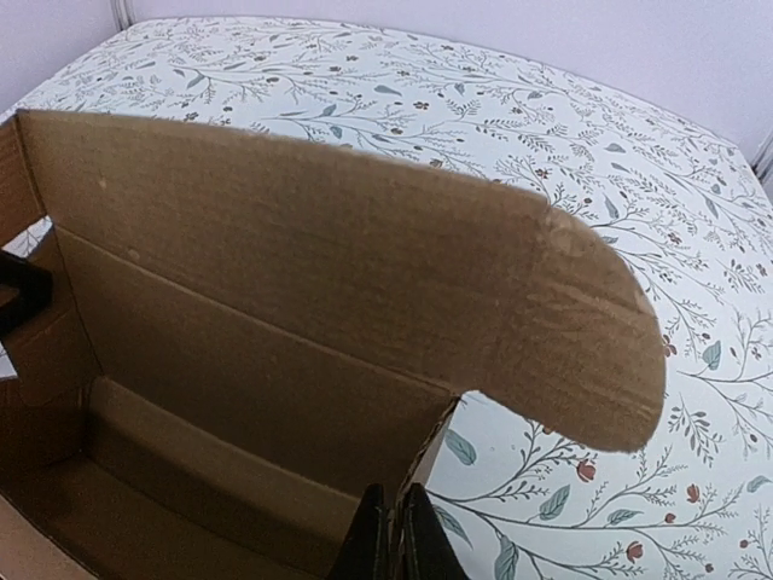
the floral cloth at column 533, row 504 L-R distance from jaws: Right 72mm
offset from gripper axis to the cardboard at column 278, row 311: Left 31mm, then up 34mm
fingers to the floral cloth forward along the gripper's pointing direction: 55mm
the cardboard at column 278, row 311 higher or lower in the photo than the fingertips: Higher
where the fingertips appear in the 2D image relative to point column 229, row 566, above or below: Above
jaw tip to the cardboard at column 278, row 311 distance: 59mm
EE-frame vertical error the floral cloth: Down 88mm
